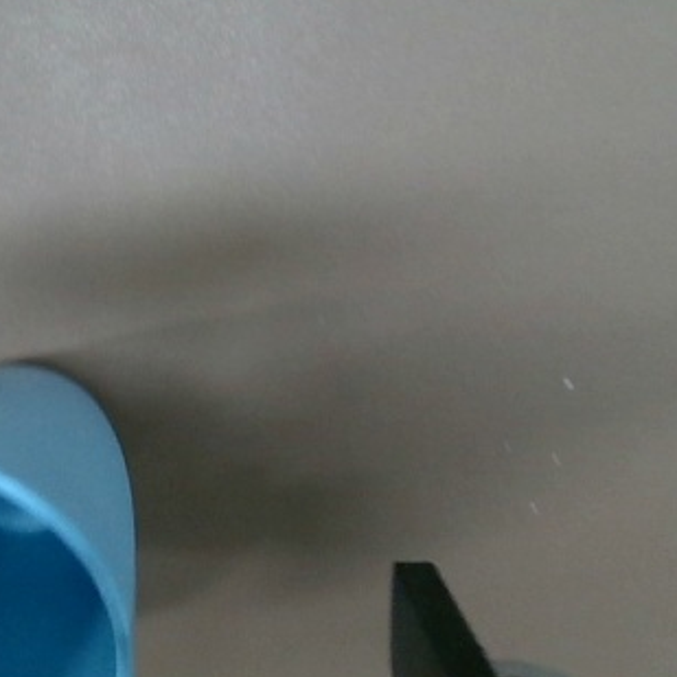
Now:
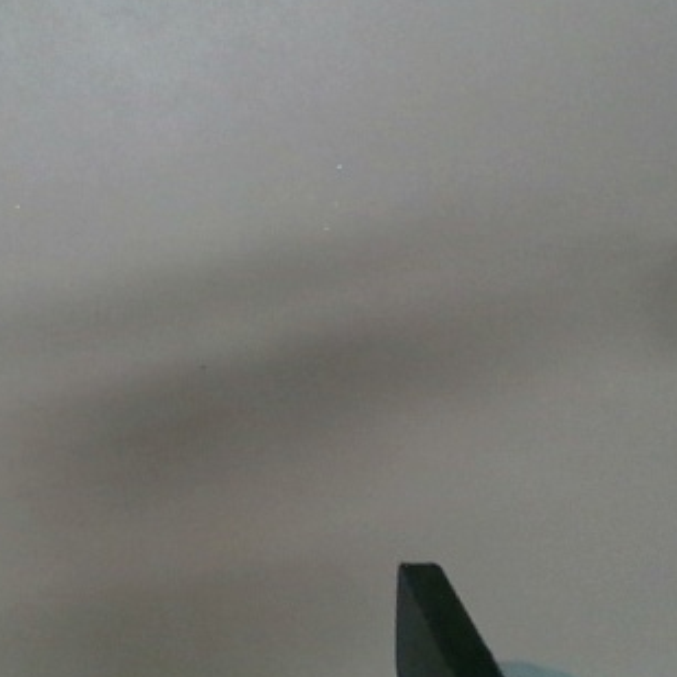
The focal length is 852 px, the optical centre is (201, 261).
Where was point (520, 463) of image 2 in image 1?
out of view
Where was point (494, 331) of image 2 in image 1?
out of view
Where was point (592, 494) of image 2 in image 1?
out of view
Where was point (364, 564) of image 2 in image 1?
out of view
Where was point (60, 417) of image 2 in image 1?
out of view
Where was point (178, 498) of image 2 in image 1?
out of view
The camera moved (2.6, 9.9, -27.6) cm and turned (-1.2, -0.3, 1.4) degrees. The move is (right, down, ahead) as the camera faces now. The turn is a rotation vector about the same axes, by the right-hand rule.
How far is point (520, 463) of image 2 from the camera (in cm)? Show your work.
Same point in image 1: out of view, so can't triangulate
Depth by eye ≈ 57.1 cm
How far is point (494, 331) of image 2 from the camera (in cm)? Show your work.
Same point in image 1: out of view, so can't triangulate
Depth by eye ≈ 55.3 cm
